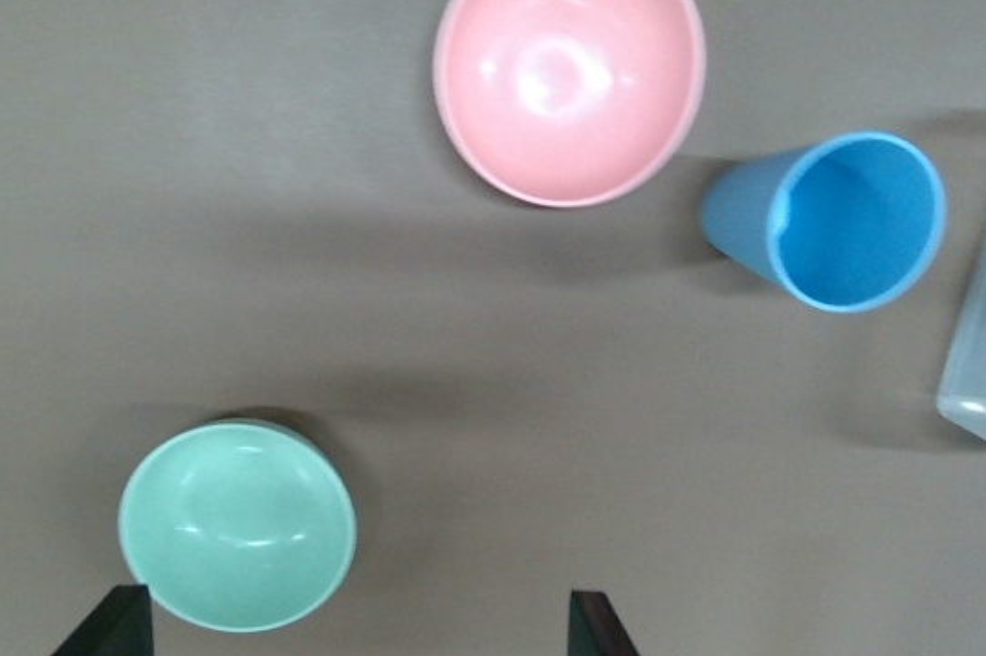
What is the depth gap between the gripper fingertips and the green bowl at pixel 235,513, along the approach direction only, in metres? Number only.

0.286

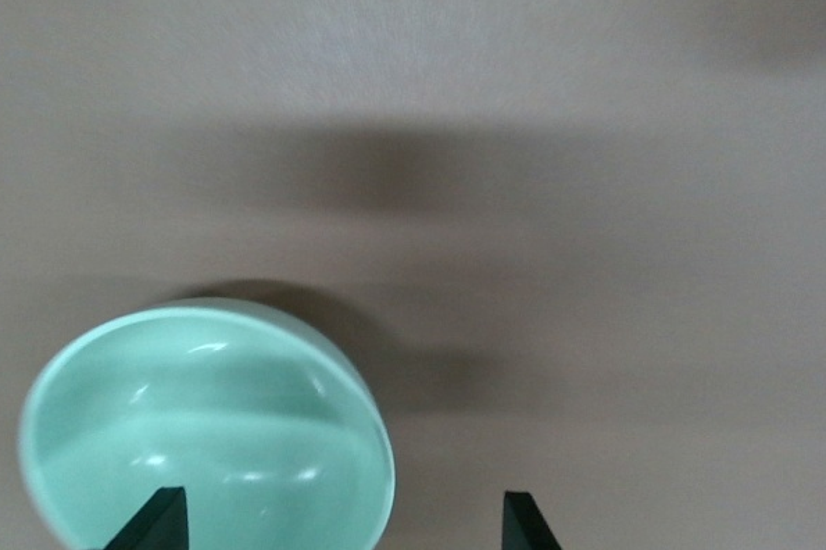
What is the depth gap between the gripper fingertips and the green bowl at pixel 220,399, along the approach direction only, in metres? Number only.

0.074

